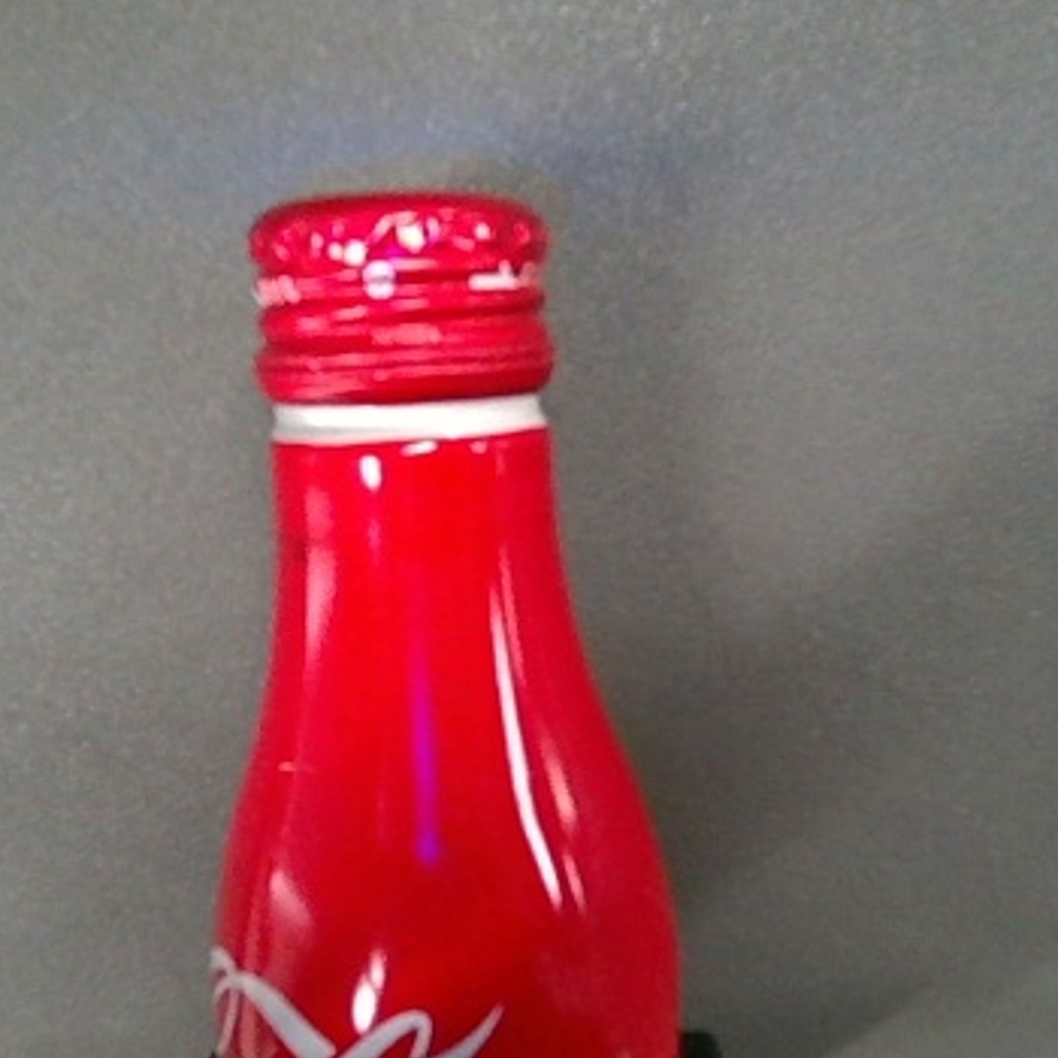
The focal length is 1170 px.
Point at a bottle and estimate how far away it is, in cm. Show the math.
Position in the image: (442, 959)
Edges: (240, 802), (639, 802)
Apparent span = 639 - 240 = 399 px
Real span ≈ 4.0 cm
Depth = focal length × real span / apparent span = 1170 × 4.0 / 399 = 11.7 cm
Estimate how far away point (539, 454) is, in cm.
11.3
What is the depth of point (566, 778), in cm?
11.2
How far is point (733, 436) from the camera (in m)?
0.138
